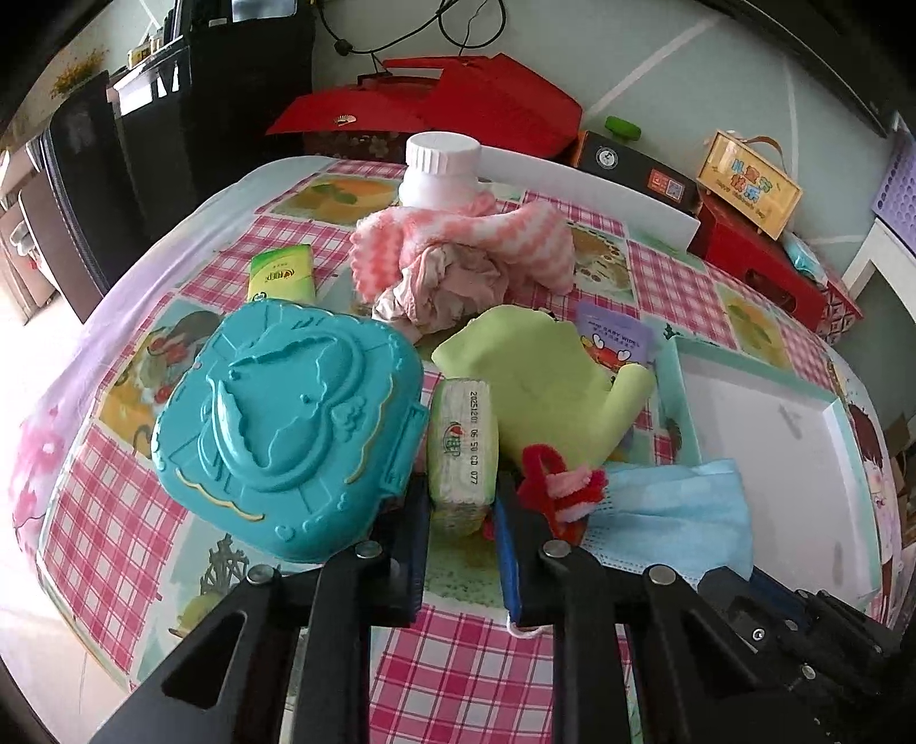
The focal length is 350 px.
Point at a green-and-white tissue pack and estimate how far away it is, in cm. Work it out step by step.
Location: (461, 447)
Opposite edges: (426, 456), (497, 456)
Apparent span = 497 − 426 = 71 px
Physical span ≈ 2.3 cm
Distance = focal length × physical span ÷ apparent span = 350 × 2.3 ÷ 71 = 11.3 cm
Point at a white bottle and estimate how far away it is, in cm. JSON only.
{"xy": [441, 172], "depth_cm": 18.8}
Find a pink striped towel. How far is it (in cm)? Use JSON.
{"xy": [481, 235], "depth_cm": 17.4}
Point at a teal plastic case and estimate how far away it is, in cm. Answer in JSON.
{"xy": [286, 424], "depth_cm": 8.3}
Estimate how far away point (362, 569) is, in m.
0.070
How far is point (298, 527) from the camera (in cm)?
7.3
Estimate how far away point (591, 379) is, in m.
0.183
